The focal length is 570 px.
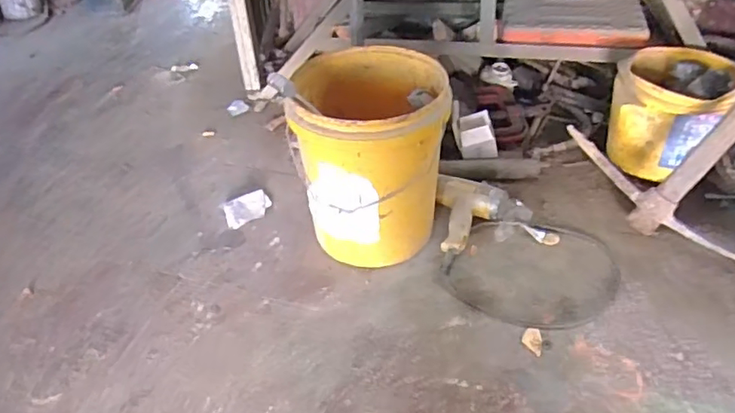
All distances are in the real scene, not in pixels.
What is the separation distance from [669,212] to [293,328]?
0.811 metres

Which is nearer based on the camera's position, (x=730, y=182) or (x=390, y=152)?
(x=390, y=152)

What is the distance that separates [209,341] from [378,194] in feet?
1.391

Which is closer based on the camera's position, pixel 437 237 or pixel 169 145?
pixel 437 237

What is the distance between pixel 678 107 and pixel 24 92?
197.4cm

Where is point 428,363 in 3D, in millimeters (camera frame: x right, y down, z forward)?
(110, 282, 1015)

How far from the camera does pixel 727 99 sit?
1.195 m

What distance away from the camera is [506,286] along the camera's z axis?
113.8 centimetres

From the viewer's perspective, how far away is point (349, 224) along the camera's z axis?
1122 millimetres

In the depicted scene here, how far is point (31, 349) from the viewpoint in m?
1.062

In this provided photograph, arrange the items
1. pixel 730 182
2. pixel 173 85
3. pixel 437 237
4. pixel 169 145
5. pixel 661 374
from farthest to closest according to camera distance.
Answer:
pixel 173 85 > pixel 169 145 > pixel 730 182 > pixel 437 237 > pixel 661 374

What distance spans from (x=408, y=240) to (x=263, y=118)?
73.7cm

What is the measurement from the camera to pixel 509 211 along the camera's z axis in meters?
1.281

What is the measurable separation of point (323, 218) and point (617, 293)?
607 millimetres

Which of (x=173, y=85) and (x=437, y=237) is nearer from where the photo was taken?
(x=437, y=237)

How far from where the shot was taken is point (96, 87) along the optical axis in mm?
1923

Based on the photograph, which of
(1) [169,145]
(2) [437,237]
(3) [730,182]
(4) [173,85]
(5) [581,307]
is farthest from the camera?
(4) [173,85]

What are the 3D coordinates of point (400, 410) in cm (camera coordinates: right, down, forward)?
(5.6, 34.2, 95.0)

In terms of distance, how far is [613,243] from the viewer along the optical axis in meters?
1.224

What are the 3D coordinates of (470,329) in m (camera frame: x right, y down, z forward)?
(0.194, 0.232, 1.064)

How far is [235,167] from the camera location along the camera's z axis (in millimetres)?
1493

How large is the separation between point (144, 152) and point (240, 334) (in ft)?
2.408

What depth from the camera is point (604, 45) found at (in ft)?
4.992
